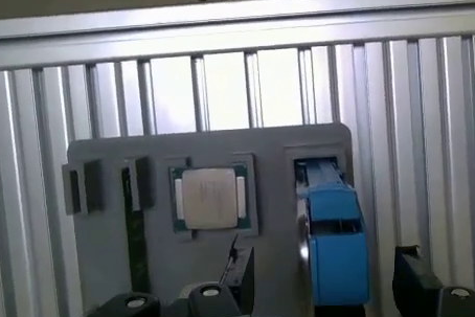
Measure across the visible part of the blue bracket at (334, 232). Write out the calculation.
Physical span ~ 2.0 cm
Edge pixels: (309, 236), (363, 228)
Span in pixels = sqrt((363 - 309)**2 + (236 - 228)**2) = 55 px
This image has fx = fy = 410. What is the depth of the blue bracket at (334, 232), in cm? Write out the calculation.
Depth = focal length * physical span / span in pixels = 410 * 2.0 / 55 = 14.9 cm
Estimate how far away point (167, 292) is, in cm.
29.9
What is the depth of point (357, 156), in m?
0.30
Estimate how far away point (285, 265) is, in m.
0.30
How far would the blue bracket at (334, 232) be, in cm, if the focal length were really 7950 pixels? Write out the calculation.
Depth = focal length * physical span / span in pixels = 7950 * 2.0 / 55 = 289.1 cm
